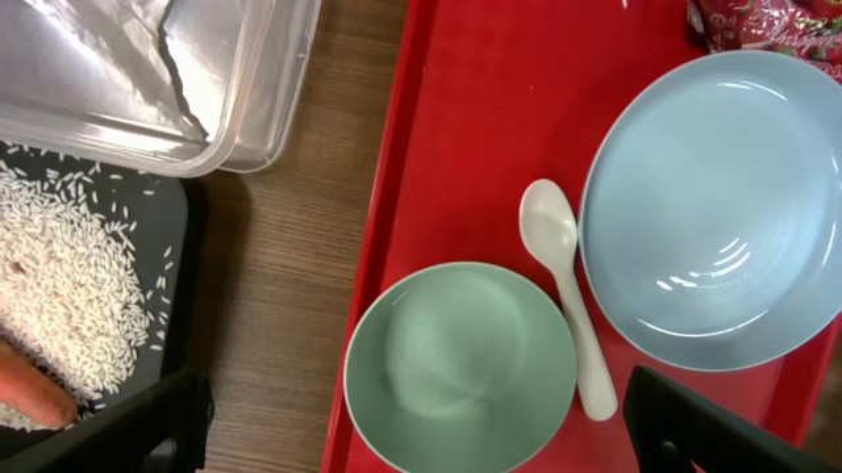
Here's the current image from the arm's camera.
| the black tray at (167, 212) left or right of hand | Left |
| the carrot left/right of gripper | Left |
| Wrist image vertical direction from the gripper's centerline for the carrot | Down |
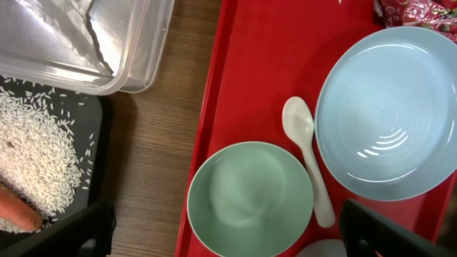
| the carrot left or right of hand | Left |
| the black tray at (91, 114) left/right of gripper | Left |
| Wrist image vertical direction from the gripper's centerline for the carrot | Down |
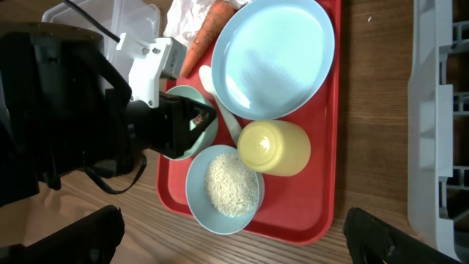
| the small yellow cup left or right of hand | Right |
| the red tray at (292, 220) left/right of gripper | Right |
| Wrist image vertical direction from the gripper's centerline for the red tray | Down |
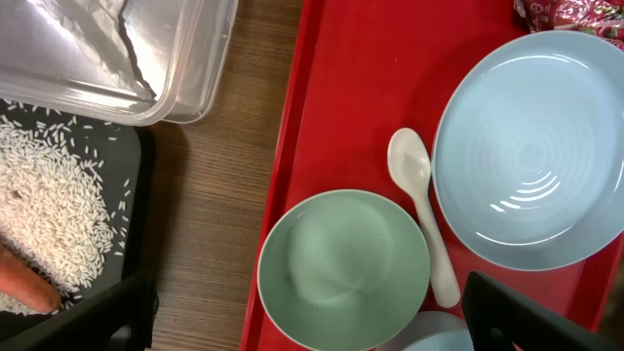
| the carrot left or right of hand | Left |
